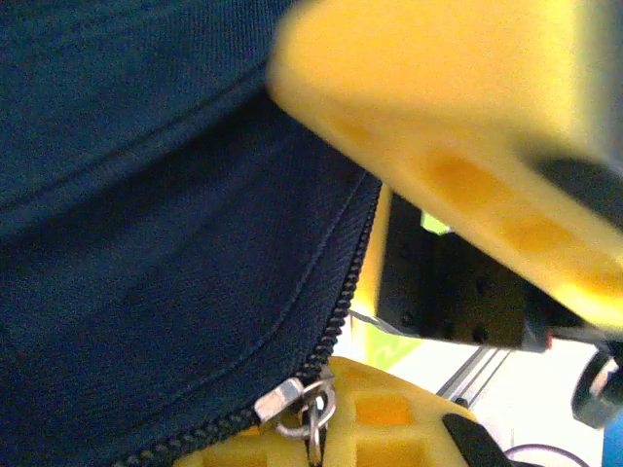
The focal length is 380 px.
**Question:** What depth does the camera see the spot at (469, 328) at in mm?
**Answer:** 127

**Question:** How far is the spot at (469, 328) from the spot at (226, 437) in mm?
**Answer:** 94

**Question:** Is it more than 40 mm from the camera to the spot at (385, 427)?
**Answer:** Yes.

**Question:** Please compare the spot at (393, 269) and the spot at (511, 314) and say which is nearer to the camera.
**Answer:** spot at (511, 314)

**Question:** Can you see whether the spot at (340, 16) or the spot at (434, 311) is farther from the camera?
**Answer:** spot at (434, 311)

